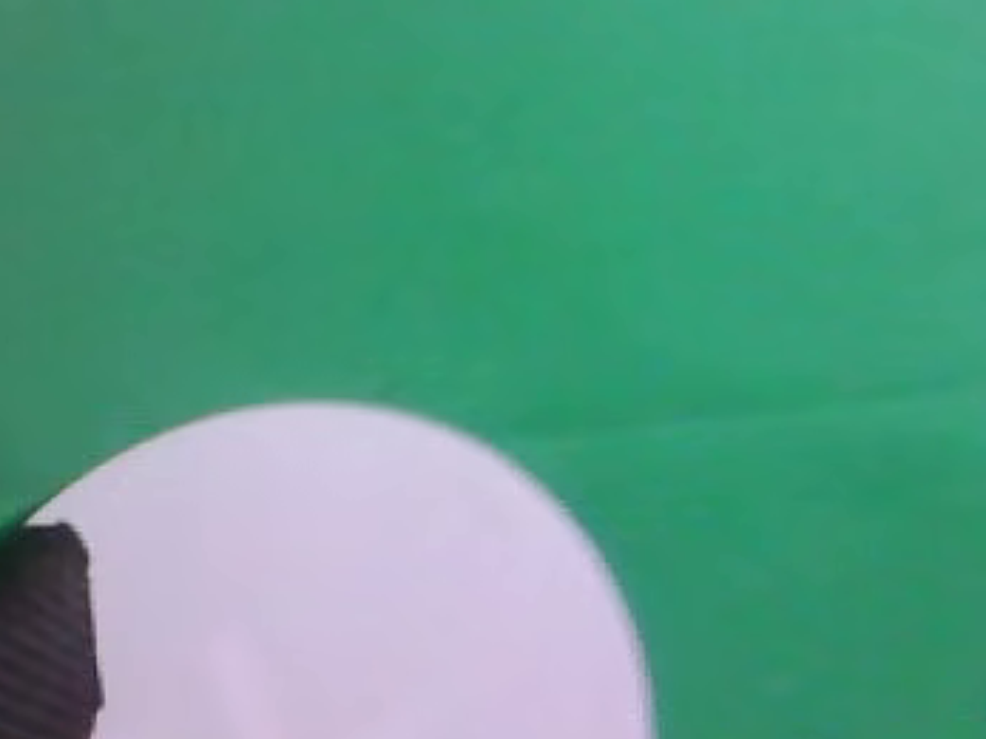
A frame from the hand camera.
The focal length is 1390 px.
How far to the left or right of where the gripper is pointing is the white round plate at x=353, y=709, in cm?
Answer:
left 3.1
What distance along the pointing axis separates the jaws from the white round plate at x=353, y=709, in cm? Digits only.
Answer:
7.8
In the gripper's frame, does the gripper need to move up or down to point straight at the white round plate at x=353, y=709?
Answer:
down
